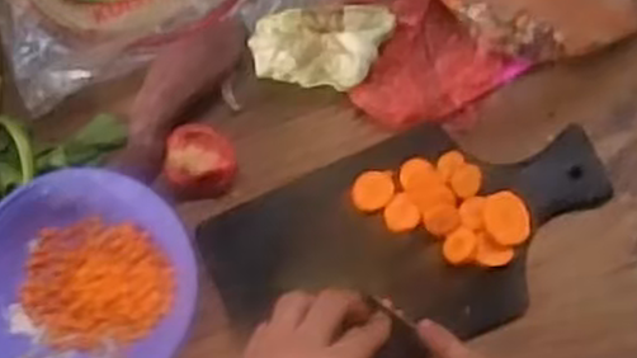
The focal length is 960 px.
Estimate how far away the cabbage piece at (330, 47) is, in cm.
63.5
